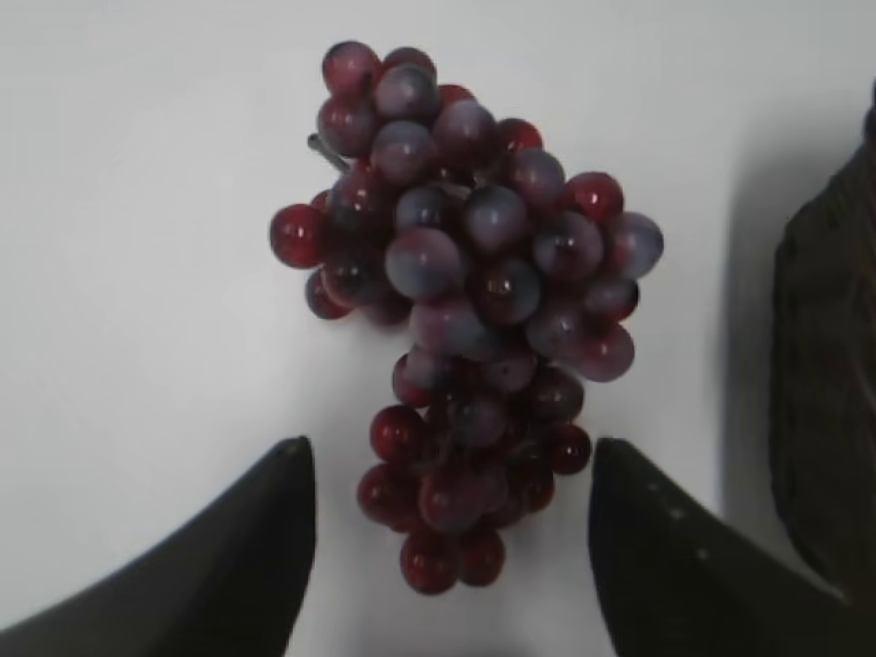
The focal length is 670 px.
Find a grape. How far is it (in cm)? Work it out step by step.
Location: (567, 247)
Edges: (541, 270), (596, 228)
Size in pixels = sqrt((596 - 541)^2 + (270 - 228)^2) = 69 px
True size ≈ 2.1 cm
Depth = focal length * true size / size in pixels = 670 * 2.1 / 69 = 20.4 cm
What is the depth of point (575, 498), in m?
0.254
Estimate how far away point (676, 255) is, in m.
0.273
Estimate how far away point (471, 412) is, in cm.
20.3
